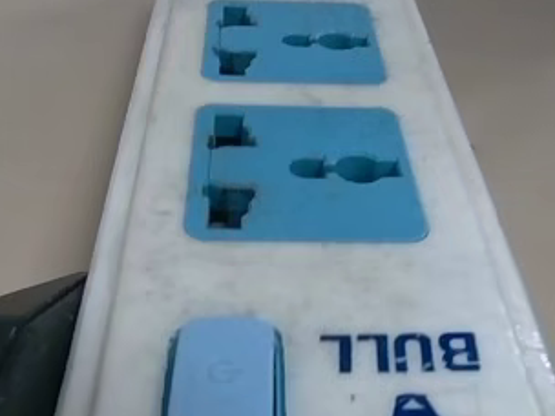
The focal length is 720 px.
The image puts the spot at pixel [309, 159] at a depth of 10.6 centimeters.
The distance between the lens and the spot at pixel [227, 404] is 6.9 centimeters.
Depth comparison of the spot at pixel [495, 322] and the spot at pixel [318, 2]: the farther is the spot at pixel [318, 2].
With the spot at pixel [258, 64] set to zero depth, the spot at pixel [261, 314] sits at -4.6 centimeters.
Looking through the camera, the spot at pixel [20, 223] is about 13.9 centimeters away.
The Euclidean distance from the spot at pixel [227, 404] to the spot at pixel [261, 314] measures 1.5 centimeters.
